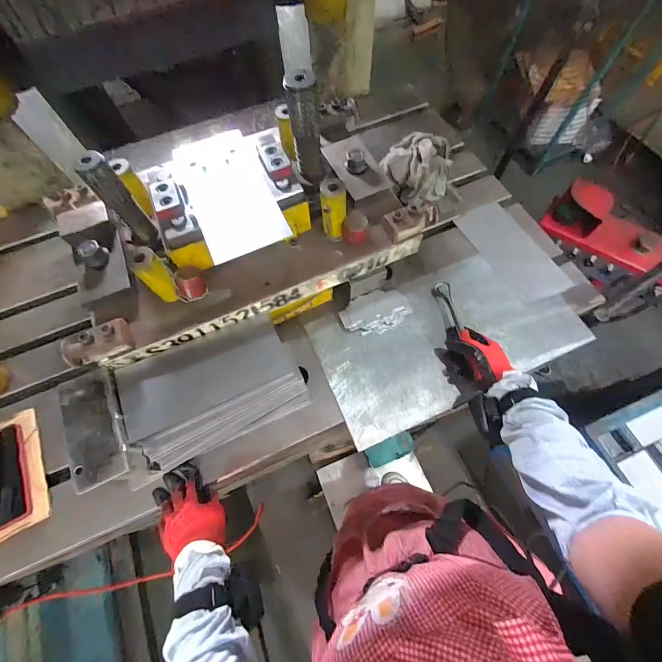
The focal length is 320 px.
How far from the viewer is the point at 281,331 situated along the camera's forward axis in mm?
634

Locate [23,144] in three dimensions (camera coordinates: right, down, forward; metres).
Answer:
(-0.685, -0.416, 0.721)

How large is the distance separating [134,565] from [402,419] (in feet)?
4.432

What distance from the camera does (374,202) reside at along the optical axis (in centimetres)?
59.6

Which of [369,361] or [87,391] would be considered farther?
[369,361]

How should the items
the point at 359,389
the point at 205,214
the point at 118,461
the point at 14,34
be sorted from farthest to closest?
the point at 359,389
the point at 205,214
the point at 118,461
the point at 14,34

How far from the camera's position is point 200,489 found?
20.59 inches

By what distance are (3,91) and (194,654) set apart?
1.834 ft

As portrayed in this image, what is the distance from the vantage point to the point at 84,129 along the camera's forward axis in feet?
4.610

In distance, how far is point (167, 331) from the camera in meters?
0.537

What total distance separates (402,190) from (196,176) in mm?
446

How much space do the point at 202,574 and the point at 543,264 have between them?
0.798 metres

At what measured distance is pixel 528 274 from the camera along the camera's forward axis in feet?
2.242

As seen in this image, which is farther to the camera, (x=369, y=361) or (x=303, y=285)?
(x=369, y=361)

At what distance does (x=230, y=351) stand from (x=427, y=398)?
0.364m

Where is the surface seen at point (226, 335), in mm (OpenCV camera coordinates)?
(-184, 8, 569)

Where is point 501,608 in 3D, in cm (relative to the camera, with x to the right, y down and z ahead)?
(11.0, 17.9, 21.0)

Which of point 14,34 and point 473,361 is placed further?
point 473,361

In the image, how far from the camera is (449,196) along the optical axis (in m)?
0.756

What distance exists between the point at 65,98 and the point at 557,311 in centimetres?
186.5

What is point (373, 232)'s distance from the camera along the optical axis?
564 millimetres

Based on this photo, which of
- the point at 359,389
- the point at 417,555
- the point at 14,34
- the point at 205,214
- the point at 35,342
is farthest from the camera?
the point at 35,342

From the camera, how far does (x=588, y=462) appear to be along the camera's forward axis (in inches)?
14.43
